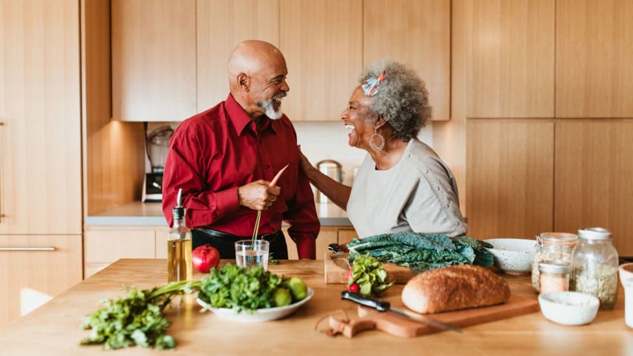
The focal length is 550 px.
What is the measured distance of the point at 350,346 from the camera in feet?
3.59

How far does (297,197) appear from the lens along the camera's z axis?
2.53m

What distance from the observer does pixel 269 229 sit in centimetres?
222

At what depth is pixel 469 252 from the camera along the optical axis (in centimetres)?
157

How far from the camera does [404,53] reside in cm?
338

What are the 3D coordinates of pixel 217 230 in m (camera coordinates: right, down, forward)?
(-0.38, 0.20, 2.12)

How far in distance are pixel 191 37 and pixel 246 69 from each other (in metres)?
1.36

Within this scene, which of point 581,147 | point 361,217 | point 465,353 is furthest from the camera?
point 581,147

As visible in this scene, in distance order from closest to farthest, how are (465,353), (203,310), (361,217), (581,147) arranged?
1. (465,353)
2. (203,310)
3. (361,217)
4. (581,147)

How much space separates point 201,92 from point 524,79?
192 cm

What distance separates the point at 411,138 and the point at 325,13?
140cm

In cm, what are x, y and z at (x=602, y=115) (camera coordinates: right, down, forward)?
(163, -36, 311)

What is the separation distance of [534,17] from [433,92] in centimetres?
70

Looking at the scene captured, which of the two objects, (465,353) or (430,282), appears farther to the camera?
(430,282)

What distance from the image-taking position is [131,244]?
3158mm

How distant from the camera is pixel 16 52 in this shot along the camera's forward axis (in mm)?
3072

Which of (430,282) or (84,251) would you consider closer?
(430,282)

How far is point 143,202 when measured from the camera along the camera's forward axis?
12.1ft

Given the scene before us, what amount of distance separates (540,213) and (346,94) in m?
1.36

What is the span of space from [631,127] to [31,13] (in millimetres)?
3459

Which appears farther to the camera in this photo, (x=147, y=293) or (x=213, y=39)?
(x=213, y=39)

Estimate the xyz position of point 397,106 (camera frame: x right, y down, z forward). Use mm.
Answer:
(334, -295, 2248)

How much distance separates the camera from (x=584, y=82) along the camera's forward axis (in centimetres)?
310
